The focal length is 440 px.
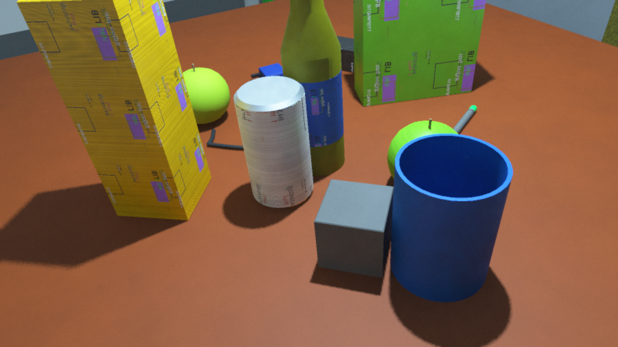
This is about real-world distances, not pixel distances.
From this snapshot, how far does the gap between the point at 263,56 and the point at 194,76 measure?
0.242m

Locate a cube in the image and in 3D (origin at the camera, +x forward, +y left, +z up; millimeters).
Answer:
(354, 227), at (348, -36, -43)

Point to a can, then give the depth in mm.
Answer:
[275,140], 400 mm

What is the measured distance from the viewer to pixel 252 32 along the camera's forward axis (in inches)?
34.68

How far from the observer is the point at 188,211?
45.3cm

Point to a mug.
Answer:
(443,227)

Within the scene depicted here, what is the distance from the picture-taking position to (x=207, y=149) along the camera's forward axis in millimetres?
556

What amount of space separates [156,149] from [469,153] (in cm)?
27.1

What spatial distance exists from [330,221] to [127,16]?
0.734 ft

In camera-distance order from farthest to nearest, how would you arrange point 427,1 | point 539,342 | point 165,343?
1. point 427,1
2. point 165,343
3. point 539,342

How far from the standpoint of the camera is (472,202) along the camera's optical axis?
286 mm

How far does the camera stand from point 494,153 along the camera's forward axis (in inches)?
12.93

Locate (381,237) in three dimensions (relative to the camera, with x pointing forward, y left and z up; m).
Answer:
(0.346, -0.057, -0.051)

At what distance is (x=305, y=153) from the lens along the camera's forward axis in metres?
0.429

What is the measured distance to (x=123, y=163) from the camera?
0.418 meters

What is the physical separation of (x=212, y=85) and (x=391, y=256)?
32.9cm

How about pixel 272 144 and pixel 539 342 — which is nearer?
pixel 539 342

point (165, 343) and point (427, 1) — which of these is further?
point (427, 1)

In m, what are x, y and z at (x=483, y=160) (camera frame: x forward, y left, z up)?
(0.341, -0.136, 0.010)

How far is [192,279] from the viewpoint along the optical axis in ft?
1.283
